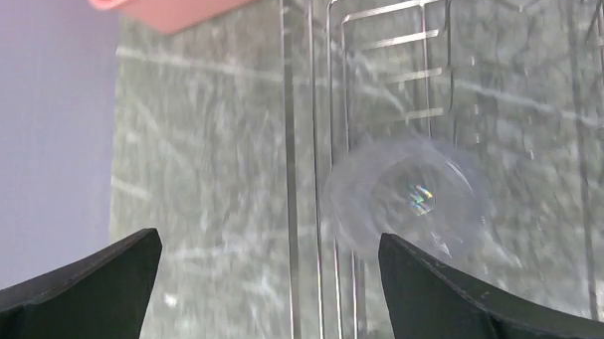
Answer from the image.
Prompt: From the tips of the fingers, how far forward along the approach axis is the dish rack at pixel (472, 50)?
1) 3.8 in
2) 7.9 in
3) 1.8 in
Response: 2

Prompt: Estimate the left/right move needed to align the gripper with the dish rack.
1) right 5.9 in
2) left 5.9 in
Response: 1

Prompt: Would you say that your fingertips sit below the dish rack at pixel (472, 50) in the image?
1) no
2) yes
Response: 2

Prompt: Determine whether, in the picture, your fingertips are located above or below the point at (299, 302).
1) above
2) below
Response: 1

